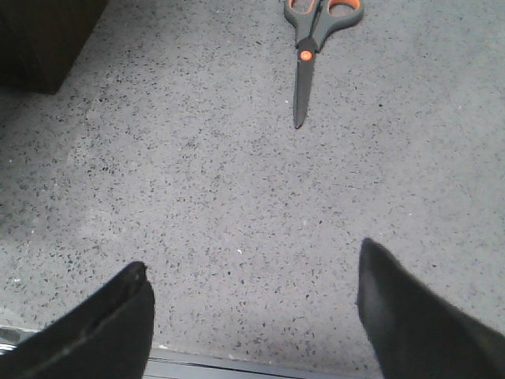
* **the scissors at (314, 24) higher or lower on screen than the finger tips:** higher
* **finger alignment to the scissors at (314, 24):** 5.7 cm right / 8.0 cm up
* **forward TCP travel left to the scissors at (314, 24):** 31.0 cm
